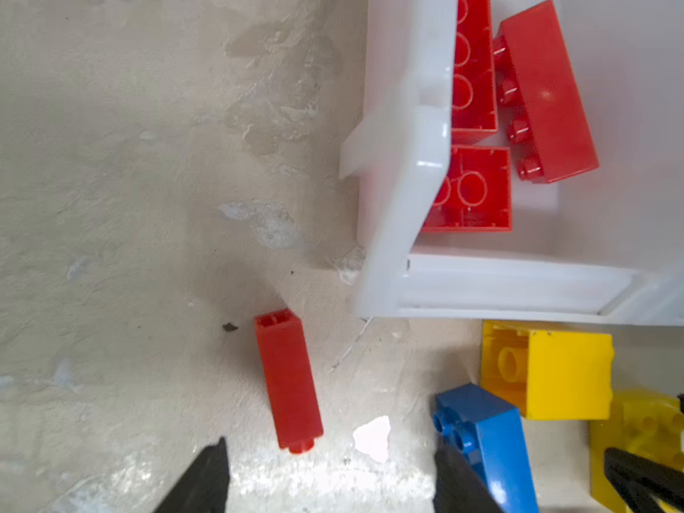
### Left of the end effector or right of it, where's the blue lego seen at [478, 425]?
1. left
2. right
2

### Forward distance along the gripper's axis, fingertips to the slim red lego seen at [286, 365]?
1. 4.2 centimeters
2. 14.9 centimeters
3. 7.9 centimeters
1

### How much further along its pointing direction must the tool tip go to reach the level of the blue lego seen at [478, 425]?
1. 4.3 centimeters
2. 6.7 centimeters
1

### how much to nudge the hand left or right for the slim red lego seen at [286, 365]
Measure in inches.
left 0.6 inches

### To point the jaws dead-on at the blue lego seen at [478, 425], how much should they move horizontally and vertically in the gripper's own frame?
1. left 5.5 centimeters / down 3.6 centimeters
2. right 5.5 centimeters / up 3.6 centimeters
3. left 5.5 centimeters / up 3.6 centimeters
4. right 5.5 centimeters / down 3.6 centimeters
4

